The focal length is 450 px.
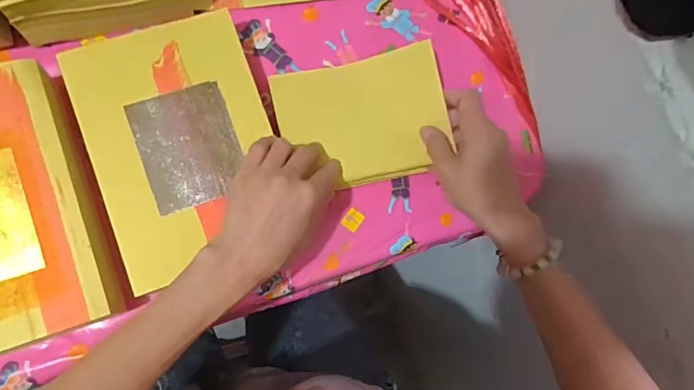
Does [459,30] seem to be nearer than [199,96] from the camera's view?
No

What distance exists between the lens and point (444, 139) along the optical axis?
16.89 inches

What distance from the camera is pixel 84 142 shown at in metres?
0.374

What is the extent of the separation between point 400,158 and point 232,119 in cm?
16.3

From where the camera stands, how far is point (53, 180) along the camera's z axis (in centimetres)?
35.2

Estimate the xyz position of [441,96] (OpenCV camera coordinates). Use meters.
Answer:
(0.086, -0.091, 0.442)

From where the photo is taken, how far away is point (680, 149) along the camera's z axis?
0.386 meters

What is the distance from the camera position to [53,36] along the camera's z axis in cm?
40.7

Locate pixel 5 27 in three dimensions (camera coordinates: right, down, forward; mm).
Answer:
(-308, -151, 382)

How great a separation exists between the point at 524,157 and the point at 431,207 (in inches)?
4.88

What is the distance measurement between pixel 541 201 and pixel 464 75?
165mm

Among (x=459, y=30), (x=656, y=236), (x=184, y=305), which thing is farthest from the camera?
(x=459, y=30)

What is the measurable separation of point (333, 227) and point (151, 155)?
0.184 metres

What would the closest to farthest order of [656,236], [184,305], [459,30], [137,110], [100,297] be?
[184,305], [100,297], [137,110], [656,236], [459,30]

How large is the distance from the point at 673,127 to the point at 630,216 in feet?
0.310

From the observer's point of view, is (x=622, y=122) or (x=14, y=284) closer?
(x=14, y=284)

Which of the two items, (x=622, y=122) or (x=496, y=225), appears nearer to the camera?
(x=496, y=225)

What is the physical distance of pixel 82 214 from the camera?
354 mm

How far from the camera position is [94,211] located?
0.361 meters

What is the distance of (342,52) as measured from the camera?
0.480m

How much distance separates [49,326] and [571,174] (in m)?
0.509

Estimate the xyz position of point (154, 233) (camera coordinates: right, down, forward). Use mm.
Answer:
(-169, 34, 372)

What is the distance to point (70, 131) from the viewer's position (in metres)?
0.372
